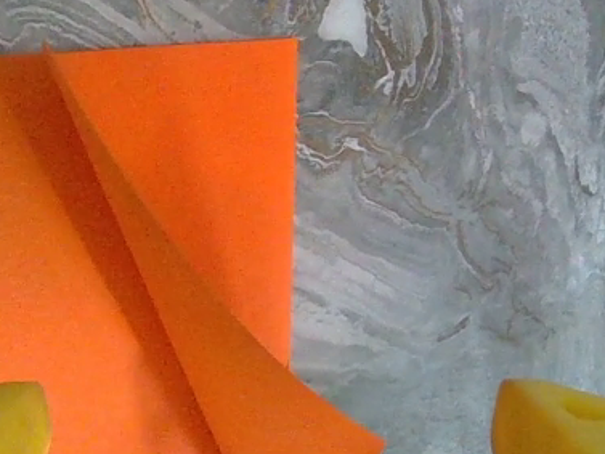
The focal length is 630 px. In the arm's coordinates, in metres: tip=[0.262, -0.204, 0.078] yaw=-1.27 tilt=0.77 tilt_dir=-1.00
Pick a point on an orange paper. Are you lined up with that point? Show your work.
Orange paper: pixel (100, 196)
Going straight down, the gripper lands at: (71, 287)
Offset right in the image ~ 0.008 m
Offset up in the image ~ 0.019 m
Image right, in the arm's axes = (cos(yaw), sin(yaw)) = (cos(-1.27), sin(-1.27)) = (0.296, -0.955)
Image up, in the arm's axes = (-sin(yaw), cos(yaw)) = (0.955, 0.296)
Move = offset right * image right + offset up * image up = 0.008 * (0.296, -0.955) + 0.019 * (0.955, 0.296) = (0.021, -0.002) m
Goal = tip + move = (0.262, -0.204) + (0.021, -0.002) = (0.283, -0.206) m
Distance to move = sqrt(0.021**2 + (-0.002)**2) = 0.021 m
Lined up (within 0.02 m)? 0.021 >= 0.02, so no
